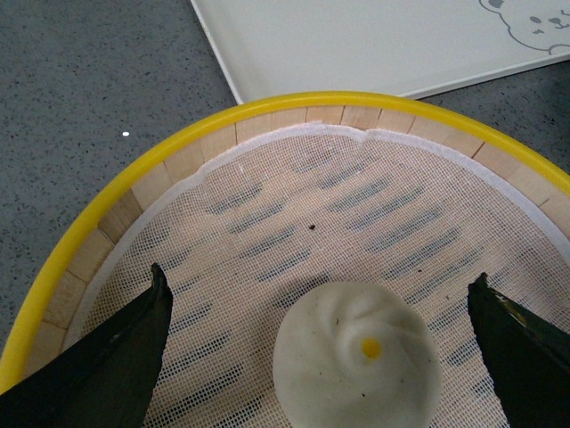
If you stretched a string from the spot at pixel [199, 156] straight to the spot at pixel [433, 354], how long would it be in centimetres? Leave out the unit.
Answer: 11.9
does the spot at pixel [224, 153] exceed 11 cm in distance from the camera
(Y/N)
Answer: Y
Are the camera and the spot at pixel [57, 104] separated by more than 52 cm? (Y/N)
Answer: N
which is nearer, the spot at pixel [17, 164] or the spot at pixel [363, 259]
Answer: spot at pixel [363, 259]
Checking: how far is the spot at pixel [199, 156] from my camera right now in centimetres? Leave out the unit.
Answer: 15.6
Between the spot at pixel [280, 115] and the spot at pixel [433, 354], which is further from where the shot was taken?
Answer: spot at pixel [280, 115]
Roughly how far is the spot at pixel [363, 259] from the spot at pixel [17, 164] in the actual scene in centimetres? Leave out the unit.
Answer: 21.2
